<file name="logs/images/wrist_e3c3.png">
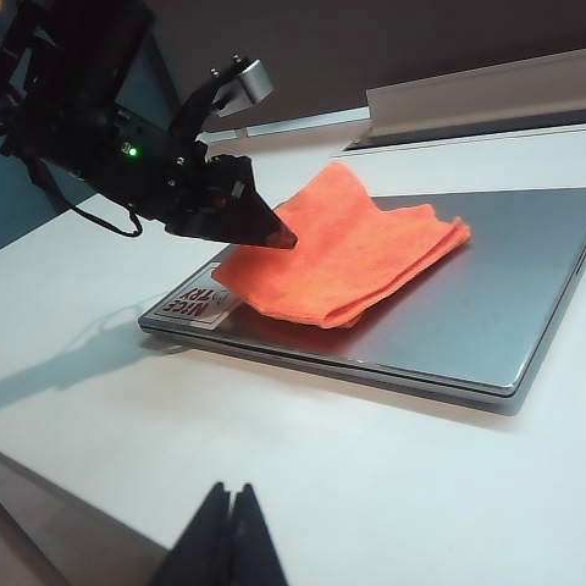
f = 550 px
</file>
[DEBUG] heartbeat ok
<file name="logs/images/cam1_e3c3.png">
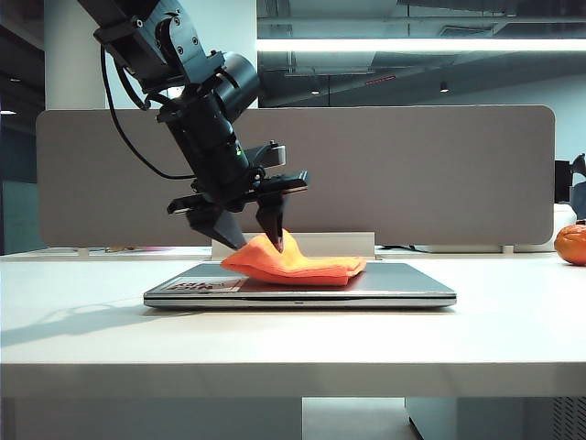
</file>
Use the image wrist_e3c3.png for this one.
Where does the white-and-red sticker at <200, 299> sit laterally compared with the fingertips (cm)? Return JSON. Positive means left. {"left_cm": 7.3}
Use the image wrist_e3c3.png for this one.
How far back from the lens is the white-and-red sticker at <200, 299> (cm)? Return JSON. {"value_cm": 48.0}
